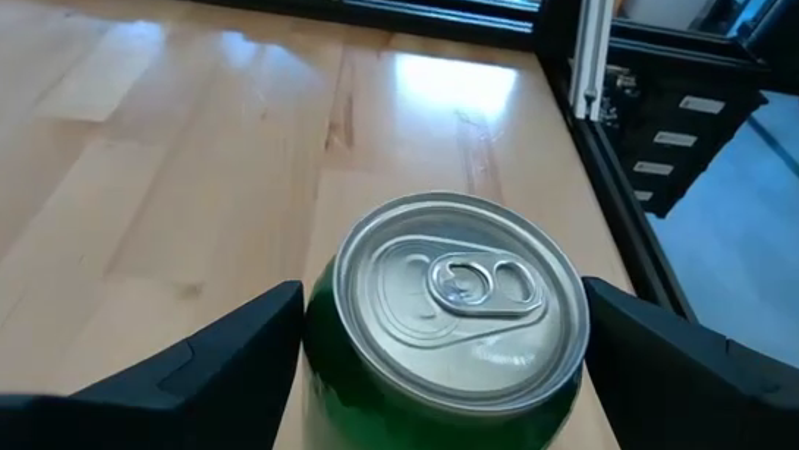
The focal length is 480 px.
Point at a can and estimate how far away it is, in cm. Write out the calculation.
Position in the image: (447, 336)
Endpoints: (305, 335), (588, 331)
Span in pixels = sqrt((588 - 305)^2 + (335 - 331)^2) = 283 px
Actual span ≈ 5.7 cm
Distance = focal length * actual span / span in pixels = 480 * 5.7 / 283 = 9.7 cm
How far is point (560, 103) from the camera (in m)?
0.401
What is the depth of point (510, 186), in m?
0.313
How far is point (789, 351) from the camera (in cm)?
139.0
